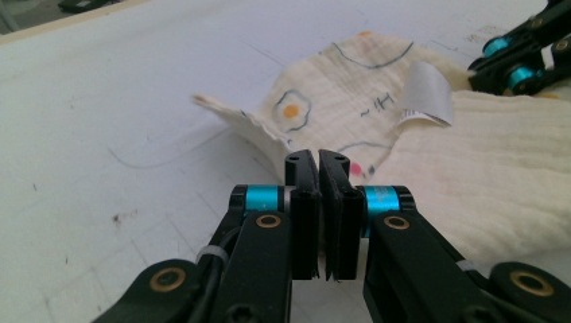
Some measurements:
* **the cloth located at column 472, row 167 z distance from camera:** 13 centimetres
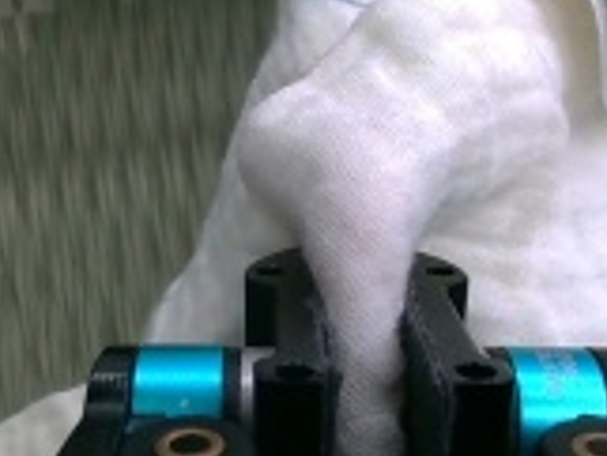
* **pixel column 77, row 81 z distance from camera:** 27 centimetres
